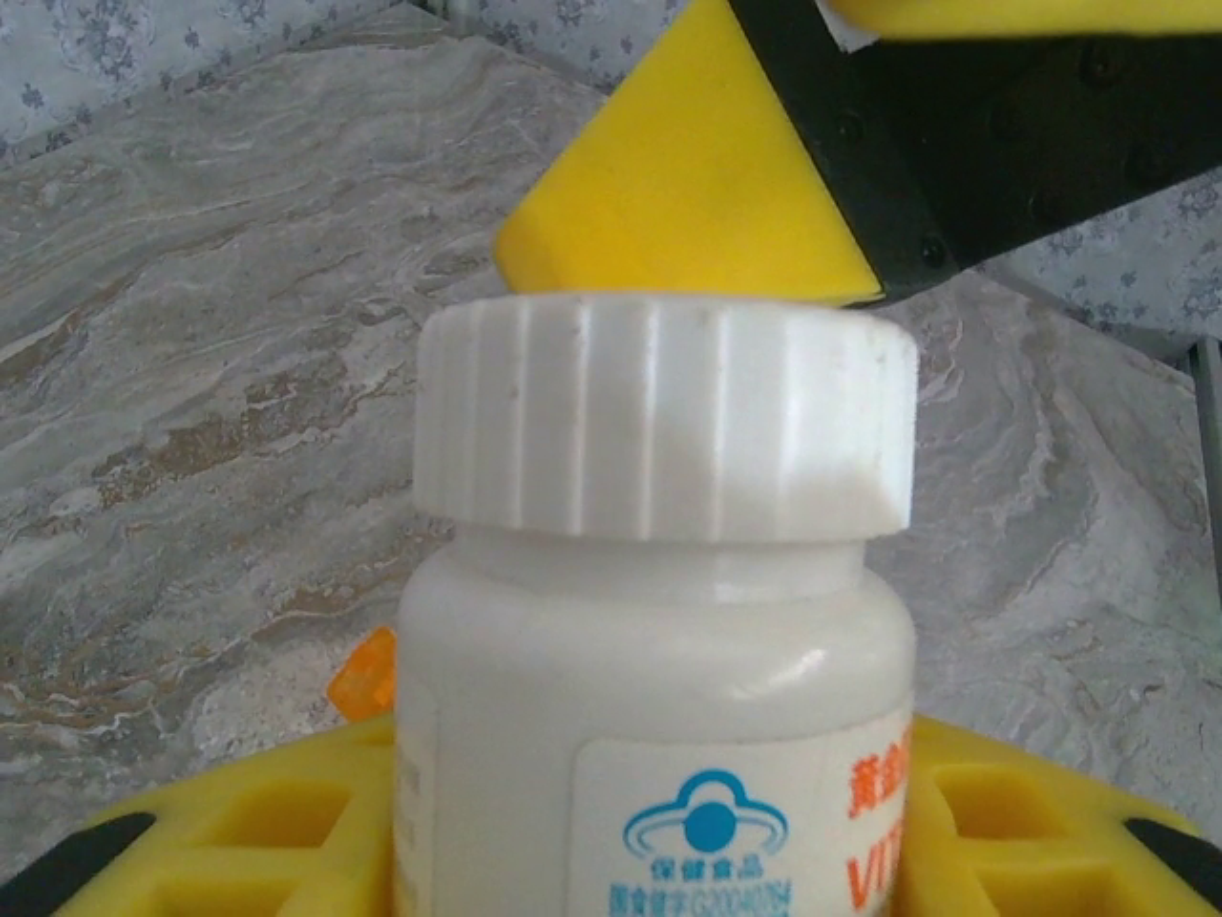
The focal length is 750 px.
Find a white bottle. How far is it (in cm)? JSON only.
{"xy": [652, 726], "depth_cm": 5.2}
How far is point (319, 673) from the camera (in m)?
0.282
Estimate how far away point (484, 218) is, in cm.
47.5
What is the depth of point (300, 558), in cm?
30.8
